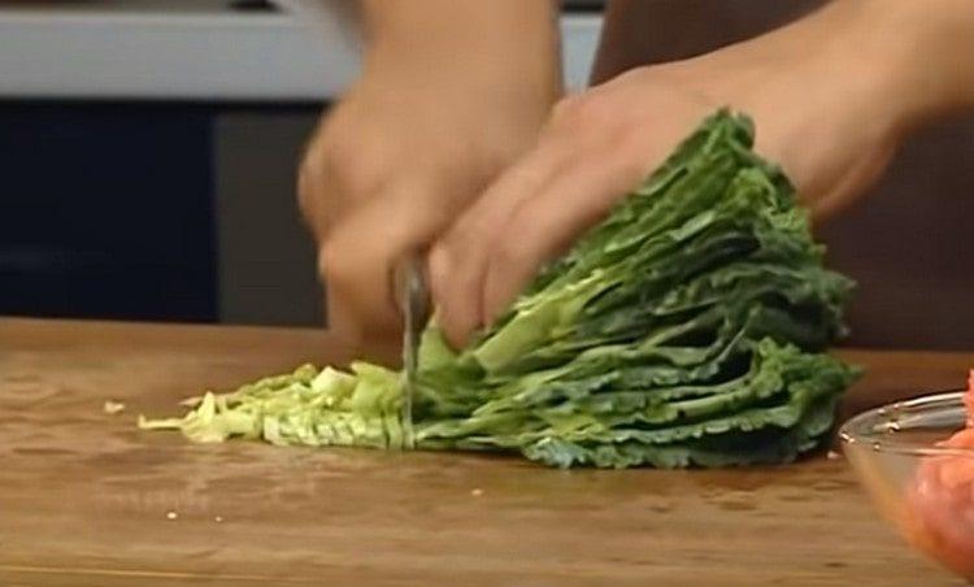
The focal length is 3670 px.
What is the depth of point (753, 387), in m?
1.235
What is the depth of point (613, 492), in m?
1.191
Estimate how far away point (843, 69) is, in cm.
131.1
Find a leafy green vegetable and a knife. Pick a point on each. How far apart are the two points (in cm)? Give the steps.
Leafy green vegetable: at (613, 339), depth ≈ 125.1 cm
Knife: at (411, 331), depth ≈ 131.8 cm
Difference in the image plane ≈ 7.0 cm
Depth difference = 131.8 - 125.1 = 6.7 cm
Distance = √(difference in the image plane² + depth difference²) = √(7.0² + 6.7²) = 9.7 cm
